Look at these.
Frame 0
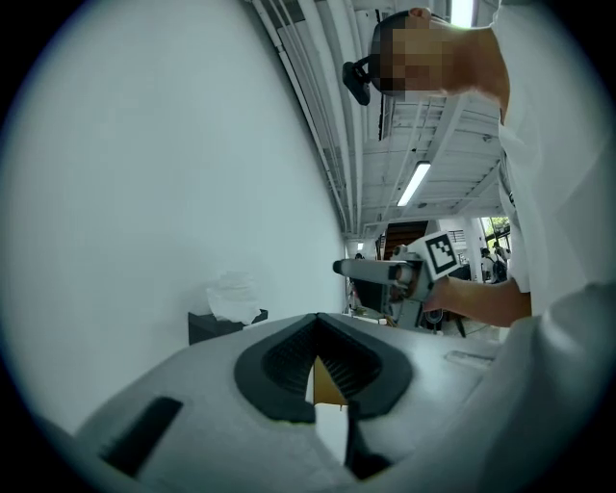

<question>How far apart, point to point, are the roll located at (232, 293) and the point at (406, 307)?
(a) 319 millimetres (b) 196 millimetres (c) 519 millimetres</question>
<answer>a</answer>
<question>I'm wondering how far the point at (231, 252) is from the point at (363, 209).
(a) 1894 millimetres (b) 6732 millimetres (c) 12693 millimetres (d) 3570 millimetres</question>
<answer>d</answer>
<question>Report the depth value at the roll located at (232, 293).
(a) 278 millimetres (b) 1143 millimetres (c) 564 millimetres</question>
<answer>a</answer>
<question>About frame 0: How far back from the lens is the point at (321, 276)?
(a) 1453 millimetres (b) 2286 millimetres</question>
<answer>a</answer>
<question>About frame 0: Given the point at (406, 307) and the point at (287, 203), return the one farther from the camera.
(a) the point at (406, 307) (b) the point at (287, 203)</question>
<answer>b</answer>
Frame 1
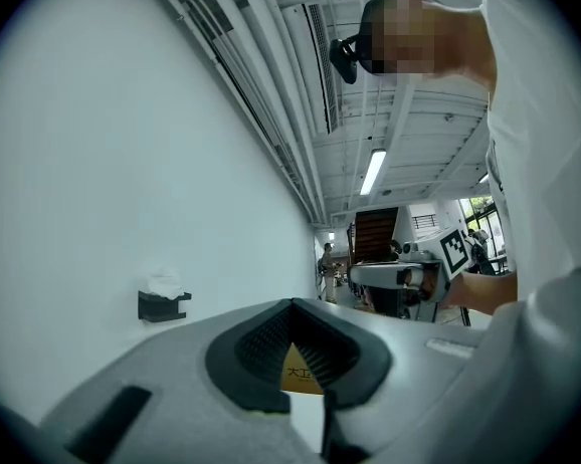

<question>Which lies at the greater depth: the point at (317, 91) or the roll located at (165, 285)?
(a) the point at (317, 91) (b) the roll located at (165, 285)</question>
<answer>a</answer>
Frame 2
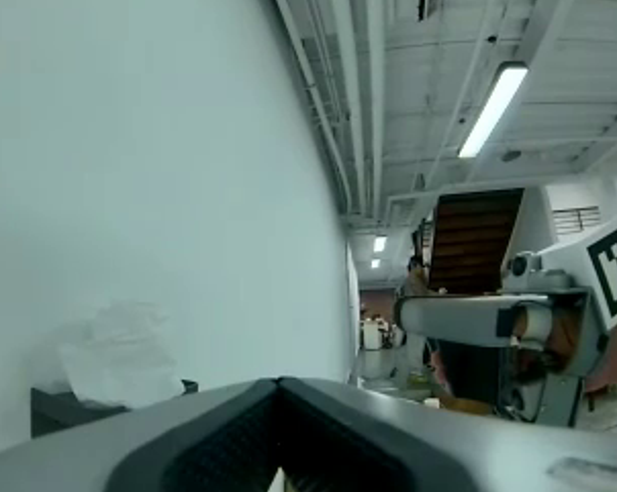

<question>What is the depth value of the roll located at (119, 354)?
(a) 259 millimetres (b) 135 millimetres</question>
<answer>a</answer>
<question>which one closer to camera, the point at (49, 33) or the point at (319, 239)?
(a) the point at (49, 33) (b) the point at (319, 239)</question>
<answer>a</answer>
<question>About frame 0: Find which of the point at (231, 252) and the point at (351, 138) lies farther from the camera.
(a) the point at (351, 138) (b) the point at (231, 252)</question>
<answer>a</answer>
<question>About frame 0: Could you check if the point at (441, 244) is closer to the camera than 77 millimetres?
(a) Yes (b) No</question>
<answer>b</answer>
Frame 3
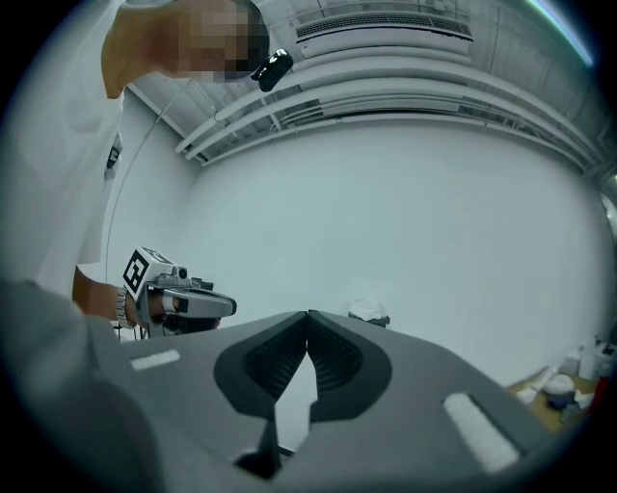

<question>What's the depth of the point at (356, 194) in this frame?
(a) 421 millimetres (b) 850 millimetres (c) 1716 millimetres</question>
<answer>b</answer>
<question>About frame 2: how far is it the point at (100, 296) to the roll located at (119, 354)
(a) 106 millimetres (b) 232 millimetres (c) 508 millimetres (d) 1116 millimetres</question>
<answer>a</answer>
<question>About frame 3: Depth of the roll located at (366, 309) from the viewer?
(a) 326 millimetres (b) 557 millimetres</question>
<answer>b</answer>
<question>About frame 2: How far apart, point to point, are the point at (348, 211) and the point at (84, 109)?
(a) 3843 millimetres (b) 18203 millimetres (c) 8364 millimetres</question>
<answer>a</answer>
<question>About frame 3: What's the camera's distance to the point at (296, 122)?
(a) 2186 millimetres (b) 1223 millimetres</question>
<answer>b</answer>
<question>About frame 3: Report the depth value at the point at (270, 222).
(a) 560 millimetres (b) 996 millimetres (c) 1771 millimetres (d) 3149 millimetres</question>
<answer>b</answer>
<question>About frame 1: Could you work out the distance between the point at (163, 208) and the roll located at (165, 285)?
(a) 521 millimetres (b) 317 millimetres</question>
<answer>b</answer>
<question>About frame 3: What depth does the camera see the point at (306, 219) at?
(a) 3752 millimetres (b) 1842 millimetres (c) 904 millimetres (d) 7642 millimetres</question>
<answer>c</answer>
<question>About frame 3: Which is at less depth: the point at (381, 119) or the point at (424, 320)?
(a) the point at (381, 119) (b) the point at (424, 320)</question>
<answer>b</answer>
